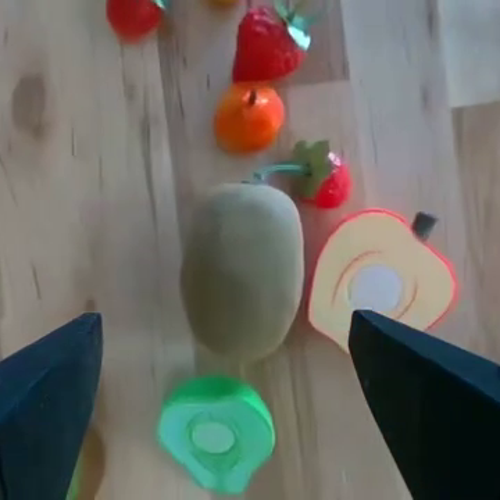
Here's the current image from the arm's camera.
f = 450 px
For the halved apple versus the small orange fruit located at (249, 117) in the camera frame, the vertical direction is down.
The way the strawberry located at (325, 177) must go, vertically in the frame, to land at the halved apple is down.
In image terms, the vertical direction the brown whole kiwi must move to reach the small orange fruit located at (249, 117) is up.
